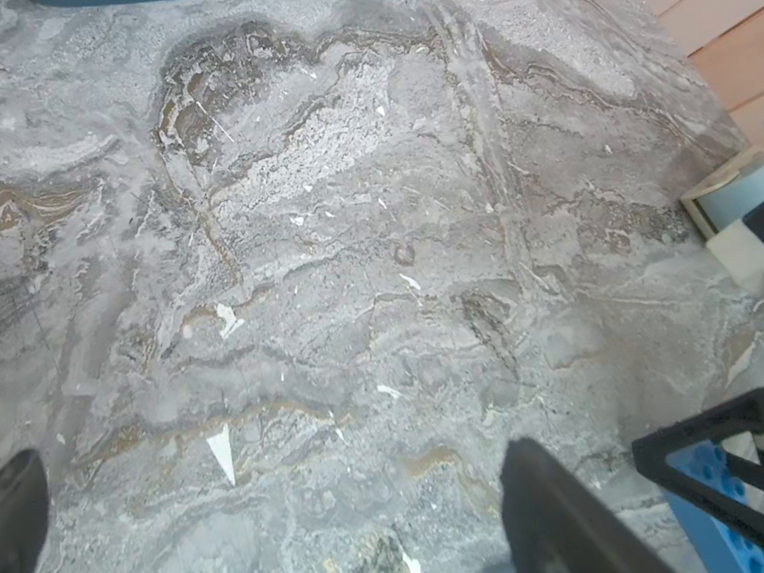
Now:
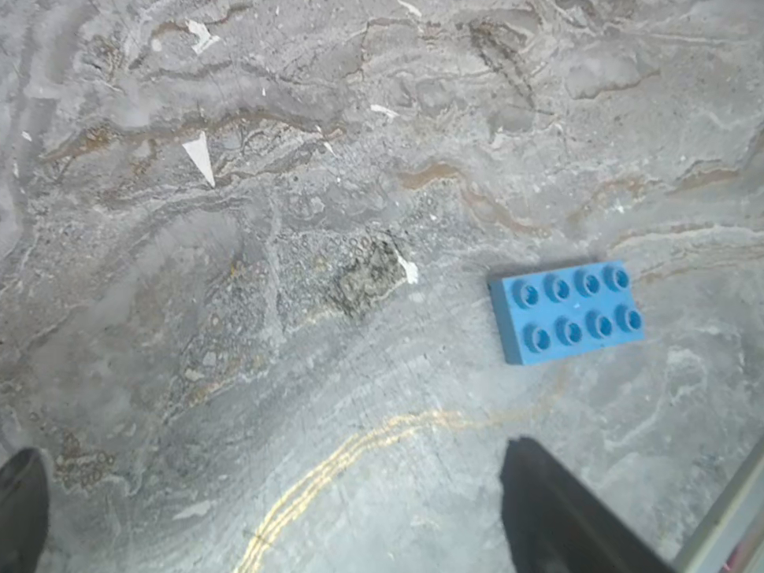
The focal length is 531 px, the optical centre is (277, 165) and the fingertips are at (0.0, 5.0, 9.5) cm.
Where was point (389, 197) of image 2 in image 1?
[394, 486]
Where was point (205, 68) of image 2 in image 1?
[230, 354]
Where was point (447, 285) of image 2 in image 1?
out of view
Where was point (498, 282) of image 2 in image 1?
out of view
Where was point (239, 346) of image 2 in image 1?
out of view
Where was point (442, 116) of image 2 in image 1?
[439, 393]
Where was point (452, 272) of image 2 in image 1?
[452, 568]
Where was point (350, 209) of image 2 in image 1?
[359, 503]
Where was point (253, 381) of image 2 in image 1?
out of view
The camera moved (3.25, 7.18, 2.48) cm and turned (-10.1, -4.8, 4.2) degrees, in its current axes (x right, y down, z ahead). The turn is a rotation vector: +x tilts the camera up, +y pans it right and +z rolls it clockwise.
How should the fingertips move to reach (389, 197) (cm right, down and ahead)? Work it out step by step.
In image 1: (394, 486)
Lens distortion: small, but non-square pixels can throw off triangulation
Depth: about 22.0 cm
Right of the camera = (x - centre x) * depth / focal length = (389 - 277) * 22.0 / 531 = 4.6 cm
Down from the camera = (y - centre y) * depth / focal length = (197 - 165) * 22.0 / 531 = 1.3 cm
Offset = (right, down, depth) - fingertips = (4.6, 1.3, 22.0) - (0.0, 5.0, 9.5) = (4.6, -3.7, 12.5) cm
Between the fingers? no
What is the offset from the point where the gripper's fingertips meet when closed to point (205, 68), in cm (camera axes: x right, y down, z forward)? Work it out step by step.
In image 1: (230, 354)
Lens distortion: small, but non-square pixels can throw off triangulation
Depth: about 21.3 cm
Right of the camera: about -2.9 cm
Down from the camera: about -3.7 cm
Offset = (right, down, depth) - fingertips = (-2.9, -3.7, 21.3) - (0.0, 5.0, 9.5) = (-2.9, -8.7, 11.8) cm
Between the fingers? no
